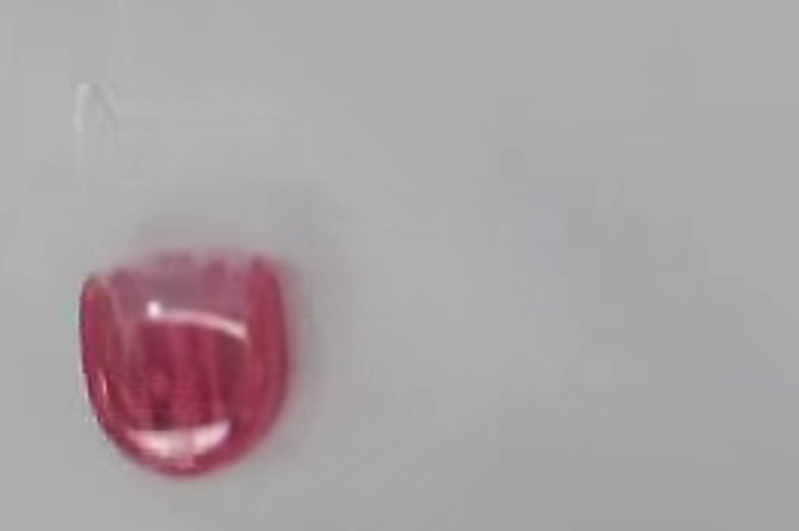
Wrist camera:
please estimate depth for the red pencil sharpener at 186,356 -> about 0.274 metres
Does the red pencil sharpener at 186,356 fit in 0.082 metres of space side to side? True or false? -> true
